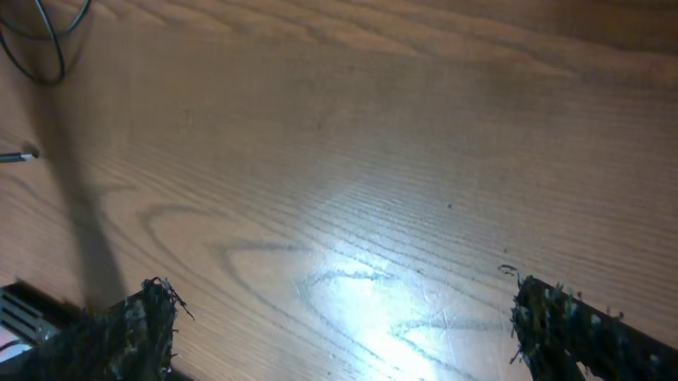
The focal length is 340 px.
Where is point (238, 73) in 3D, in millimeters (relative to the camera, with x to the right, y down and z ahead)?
(-92, -110, 327)

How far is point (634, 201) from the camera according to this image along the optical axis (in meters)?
0.23

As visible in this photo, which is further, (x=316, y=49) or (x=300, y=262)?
(x=300, y=262)

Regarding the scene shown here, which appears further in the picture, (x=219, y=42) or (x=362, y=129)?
(x=219, y=42)

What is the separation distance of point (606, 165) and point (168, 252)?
0.41 meters

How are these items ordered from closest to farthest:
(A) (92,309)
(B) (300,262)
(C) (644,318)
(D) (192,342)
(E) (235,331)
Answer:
(C) (644,318)
(B) (300,262)
(E) (235,331)
(D) (192,342)
(A) (92,309)

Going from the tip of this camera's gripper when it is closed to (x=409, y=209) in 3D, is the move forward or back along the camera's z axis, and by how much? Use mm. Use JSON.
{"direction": "forward", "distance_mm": 186}

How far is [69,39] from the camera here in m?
0.41

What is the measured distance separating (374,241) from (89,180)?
1.193 ft

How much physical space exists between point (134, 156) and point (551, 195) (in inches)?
16.19

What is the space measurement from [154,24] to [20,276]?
0.43m

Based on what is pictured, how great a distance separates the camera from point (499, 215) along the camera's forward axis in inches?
10.09

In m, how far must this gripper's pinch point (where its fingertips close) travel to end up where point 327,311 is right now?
0.24

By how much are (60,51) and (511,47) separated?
1.632 ft

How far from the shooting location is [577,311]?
0.236 feet

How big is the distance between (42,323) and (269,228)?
1.186 feet

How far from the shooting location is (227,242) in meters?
0.35

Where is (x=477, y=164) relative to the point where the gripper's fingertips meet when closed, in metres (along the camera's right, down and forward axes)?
(0.107, -0.053, 0.164)

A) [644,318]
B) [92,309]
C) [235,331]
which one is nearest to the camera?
[644,318]

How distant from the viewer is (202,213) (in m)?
0.36

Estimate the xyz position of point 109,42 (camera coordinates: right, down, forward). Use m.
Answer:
(-0.256, -0.166, 0.386)

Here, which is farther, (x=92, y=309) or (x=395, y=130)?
(x=92, y=309)

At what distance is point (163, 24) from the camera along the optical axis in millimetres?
355

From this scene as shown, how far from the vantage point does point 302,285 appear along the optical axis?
0.33m

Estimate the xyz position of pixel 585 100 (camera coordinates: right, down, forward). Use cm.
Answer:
(16.9, -6.0, 23.0)

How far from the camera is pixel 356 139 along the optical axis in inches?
11.47

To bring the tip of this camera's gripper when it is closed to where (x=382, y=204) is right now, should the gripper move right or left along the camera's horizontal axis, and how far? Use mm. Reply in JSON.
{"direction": "right", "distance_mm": 40}
